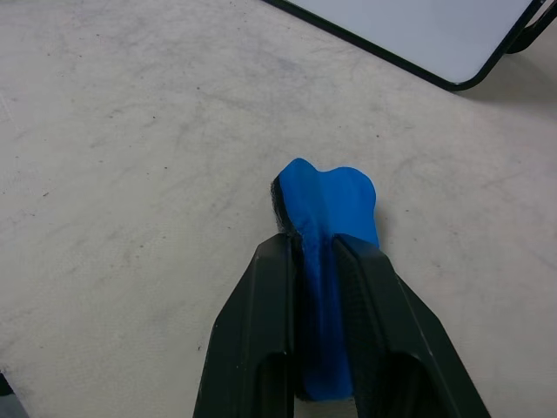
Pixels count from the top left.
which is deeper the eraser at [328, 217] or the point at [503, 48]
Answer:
the point at [503, 48]
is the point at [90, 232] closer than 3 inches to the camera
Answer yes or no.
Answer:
no
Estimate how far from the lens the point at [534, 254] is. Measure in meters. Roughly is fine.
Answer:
0.14 meters
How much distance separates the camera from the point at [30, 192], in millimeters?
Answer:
118 millimeters
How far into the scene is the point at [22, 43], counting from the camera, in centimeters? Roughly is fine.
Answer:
16 centimeters
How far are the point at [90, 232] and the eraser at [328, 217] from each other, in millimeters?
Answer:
79 millimeters
